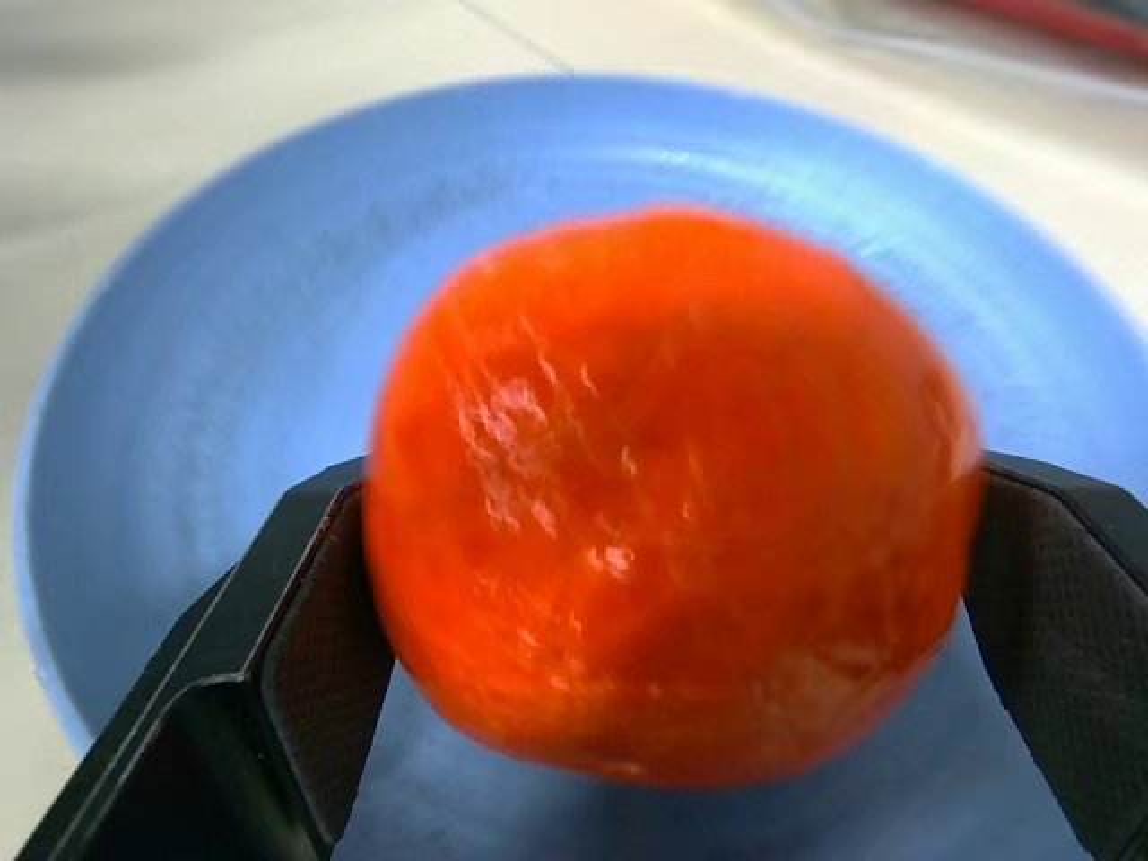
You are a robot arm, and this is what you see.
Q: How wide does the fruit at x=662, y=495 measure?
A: 6.2 centimetres
